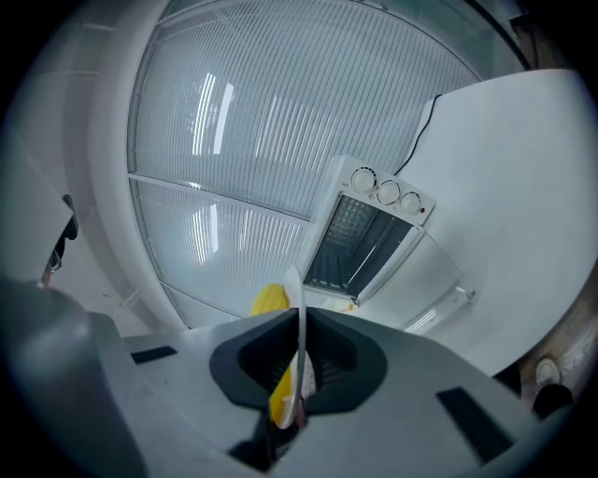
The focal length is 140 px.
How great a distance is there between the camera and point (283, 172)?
21.39 inches

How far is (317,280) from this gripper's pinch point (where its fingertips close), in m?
0.40

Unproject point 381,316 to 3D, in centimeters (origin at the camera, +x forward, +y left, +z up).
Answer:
(35.7, -24.2, -23.8)

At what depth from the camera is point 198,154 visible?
0.52 metres

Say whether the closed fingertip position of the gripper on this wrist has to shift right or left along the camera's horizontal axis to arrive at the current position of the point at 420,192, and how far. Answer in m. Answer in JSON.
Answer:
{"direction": "right", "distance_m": 0.278}

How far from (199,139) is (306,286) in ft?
2.56

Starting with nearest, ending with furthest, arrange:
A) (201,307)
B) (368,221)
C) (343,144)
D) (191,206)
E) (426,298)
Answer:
1. (426,298)
2. (343,144)
3. (368,221)
4. (191,206)
5. (201,307)

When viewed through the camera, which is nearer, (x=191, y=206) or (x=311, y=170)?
(x=311, y=170)

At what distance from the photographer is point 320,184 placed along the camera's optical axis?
21.81 inches

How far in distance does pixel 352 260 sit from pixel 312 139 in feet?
1.72

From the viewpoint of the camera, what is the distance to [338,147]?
474 mm

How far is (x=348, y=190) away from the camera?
0.902ft

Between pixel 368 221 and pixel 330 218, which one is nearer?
pixel 330 218

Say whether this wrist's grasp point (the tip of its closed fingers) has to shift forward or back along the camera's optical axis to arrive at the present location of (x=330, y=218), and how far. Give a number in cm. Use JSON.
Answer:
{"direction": "forward", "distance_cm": 20.9}

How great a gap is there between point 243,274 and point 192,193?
0.56 meters

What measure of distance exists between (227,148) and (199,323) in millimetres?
2150

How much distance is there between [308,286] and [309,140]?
0.53m

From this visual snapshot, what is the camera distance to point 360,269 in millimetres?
432

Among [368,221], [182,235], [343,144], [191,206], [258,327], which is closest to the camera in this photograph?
[258,327]

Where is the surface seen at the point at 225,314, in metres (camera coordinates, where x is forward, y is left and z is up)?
(1.191, 0.741, -0.753)

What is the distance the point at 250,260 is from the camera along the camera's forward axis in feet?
2.58

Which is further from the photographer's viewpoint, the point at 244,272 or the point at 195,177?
the point at 244,272

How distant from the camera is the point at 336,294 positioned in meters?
0.47

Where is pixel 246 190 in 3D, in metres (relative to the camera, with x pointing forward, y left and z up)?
(0.595, 0.247, 0.211)

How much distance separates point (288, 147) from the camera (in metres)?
0.49

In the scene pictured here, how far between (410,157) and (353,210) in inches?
12.13

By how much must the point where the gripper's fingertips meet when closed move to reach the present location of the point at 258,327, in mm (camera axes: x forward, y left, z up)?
(-38, 17, 4)
